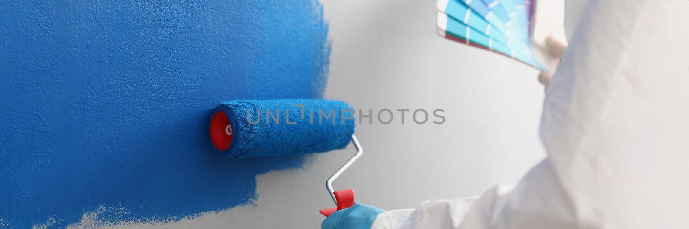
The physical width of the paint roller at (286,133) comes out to 19.0 centimetres.
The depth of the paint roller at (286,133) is 77.0 centimetres.
